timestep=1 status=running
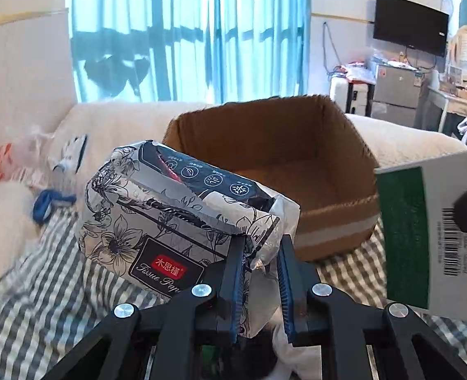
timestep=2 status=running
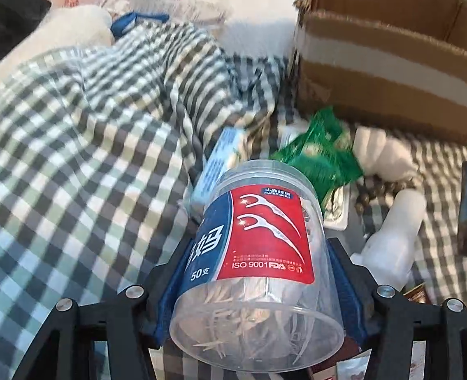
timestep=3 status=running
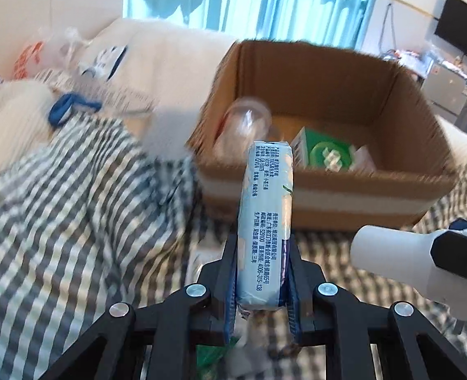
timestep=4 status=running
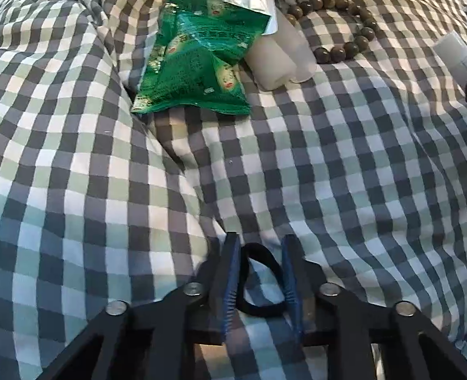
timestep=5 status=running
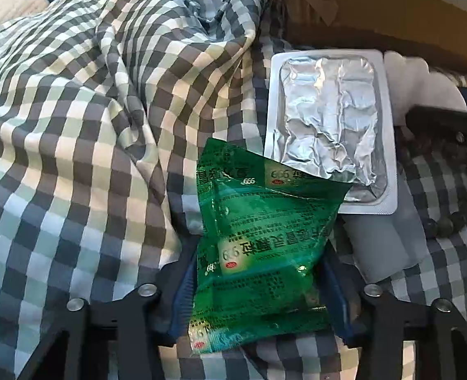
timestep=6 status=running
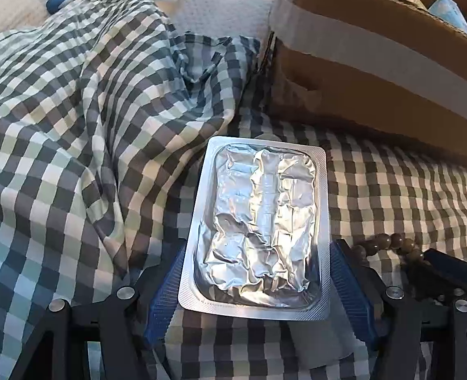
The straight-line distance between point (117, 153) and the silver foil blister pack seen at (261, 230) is 8.5 centimetres.
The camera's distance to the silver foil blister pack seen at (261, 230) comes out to 11.0 centimetres.
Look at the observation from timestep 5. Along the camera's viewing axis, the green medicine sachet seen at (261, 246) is 9.4 centimetres out.
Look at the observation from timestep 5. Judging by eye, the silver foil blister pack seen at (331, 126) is 11.2 centimetres from the camera.
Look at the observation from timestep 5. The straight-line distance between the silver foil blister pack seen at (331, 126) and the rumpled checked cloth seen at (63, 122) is 12.3 centimetres.
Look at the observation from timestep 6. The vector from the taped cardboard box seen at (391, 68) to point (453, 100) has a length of 5.7 centimetres.
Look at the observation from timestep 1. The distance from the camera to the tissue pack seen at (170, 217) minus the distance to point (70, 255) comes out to -21.4 centimetres.
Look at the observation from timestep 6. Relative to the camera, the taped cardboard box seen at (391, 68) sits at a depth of 11.3 centimetres.
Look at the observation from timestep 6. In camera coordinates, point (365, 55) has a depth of 11.2 centimetres.
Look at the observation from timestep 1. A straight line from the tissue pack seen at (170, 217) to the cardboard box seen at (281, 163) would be 38.9 centimetres long.
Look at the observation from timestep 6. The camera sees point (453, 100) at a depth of 11.4 centimetres.
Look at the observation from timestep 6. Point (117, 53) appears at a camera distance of 16.5 centimetres.
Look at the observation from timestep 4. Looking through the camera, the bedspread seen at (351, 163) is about 12.4 centimetres away.
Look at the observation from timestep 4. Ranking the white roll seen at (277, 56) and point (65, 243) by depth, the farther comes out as the white roll seen at (277, 56).
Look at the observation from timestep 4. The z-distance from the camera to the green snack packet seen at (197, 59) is 11.8 centimetres.
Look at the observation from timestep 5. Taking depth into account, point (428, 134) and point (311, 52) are 8.3 centimetres apart.
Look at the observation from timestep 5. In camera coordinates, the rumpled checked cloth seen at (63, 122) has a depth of 8.9 centimetres.
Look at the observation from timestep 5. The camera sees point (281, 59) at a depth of 13.4 centimetres.
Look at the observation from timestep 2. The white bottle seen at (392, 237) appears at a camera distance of 15.2 centimetres.
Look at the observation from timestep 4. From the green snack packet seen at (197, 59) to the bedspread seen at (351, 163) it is 9.8 centimetres.
